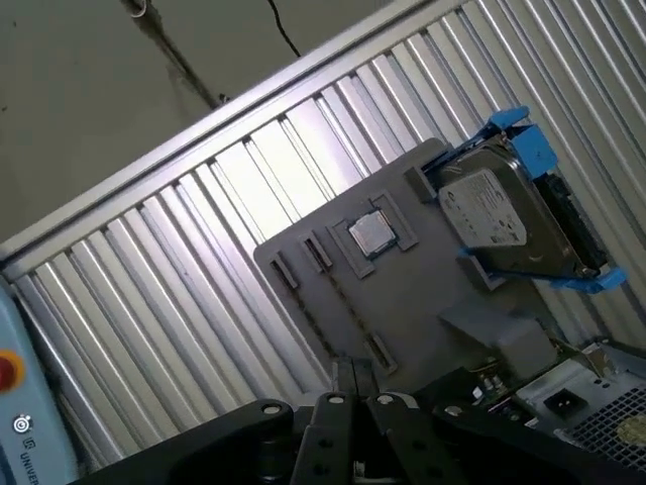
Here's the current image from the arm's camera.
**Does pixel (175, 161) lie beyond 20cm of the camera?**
Yep

